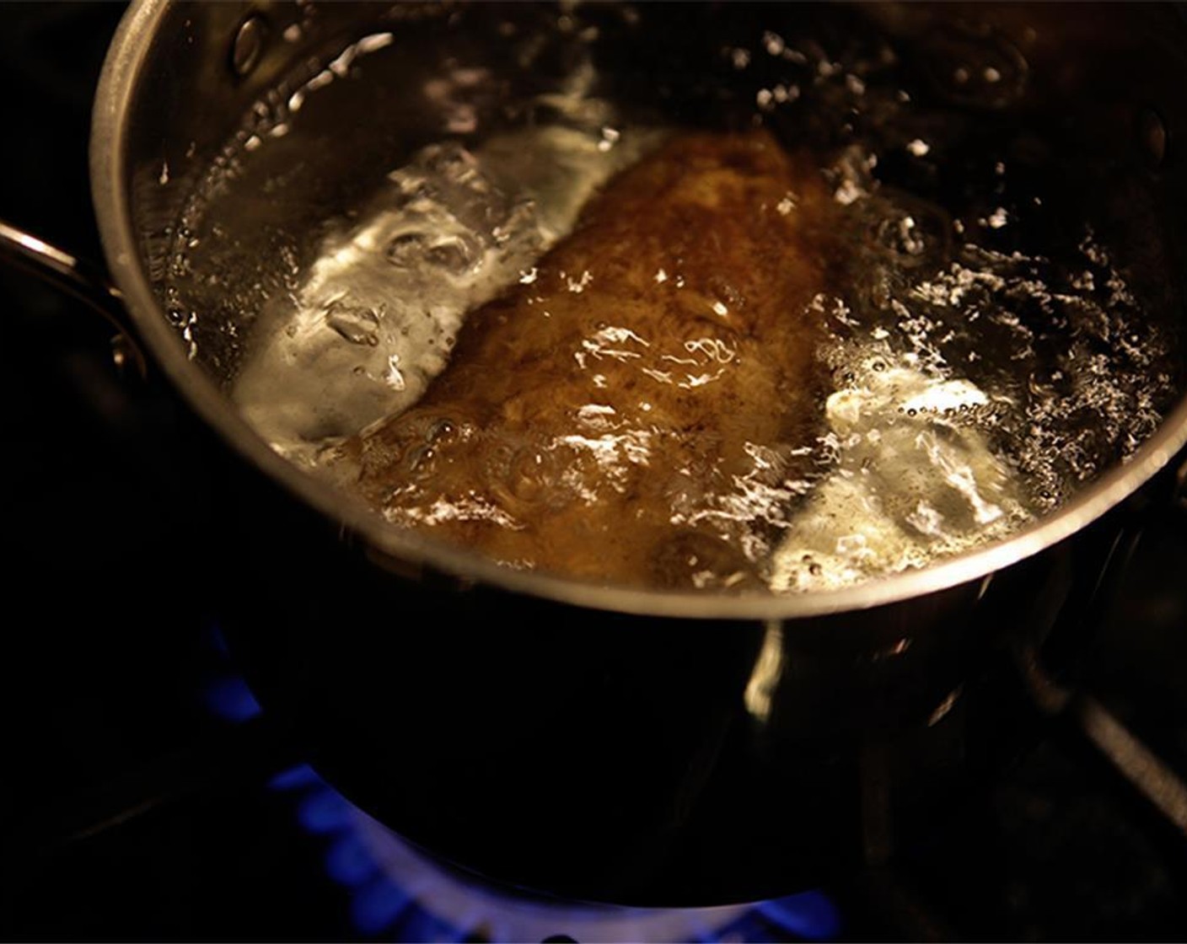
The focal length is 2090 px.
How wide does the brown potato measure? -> about 5.9 cm
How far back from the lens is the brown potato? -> about 35.5 cm
